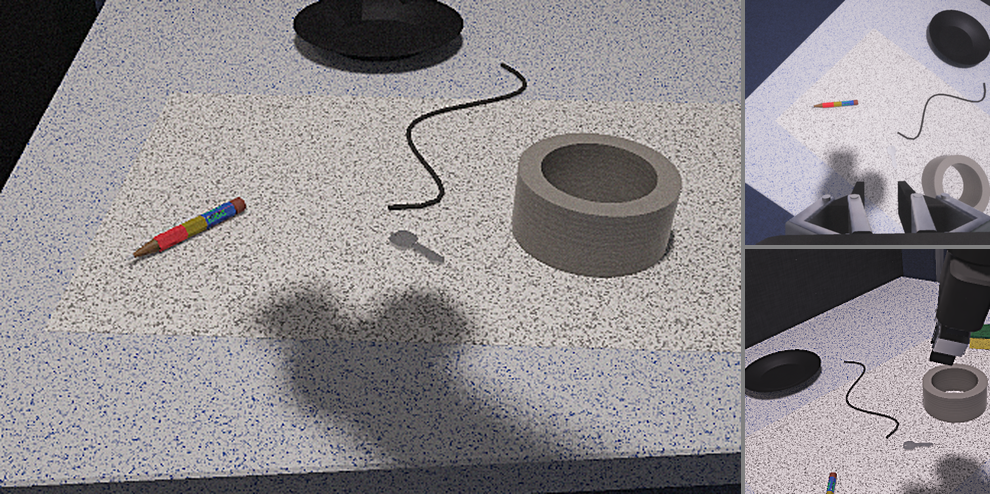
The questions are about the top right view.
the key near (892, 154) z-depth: 32.9 cm
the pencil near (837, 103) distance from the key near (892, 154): 15.2 cm
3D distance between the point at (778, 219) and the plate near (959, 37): 127.8 cm
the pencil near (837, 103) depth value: 33.3 cm
